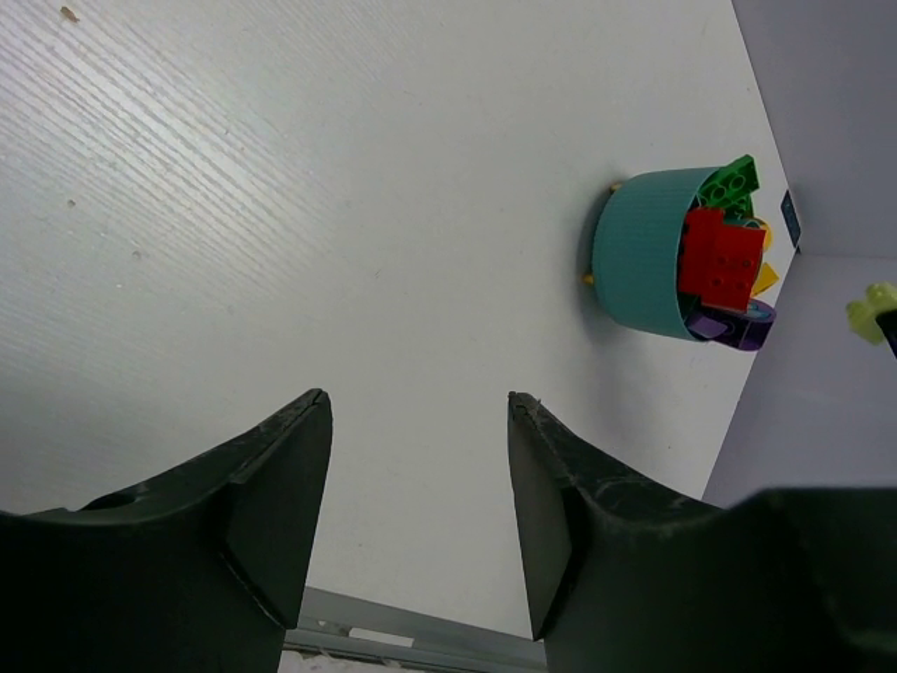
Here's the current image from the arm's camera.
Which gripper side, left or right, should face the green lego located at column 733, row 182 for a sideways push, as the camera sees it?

right

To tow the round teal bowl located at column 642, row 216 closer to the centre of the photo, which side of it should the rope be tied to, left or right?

left

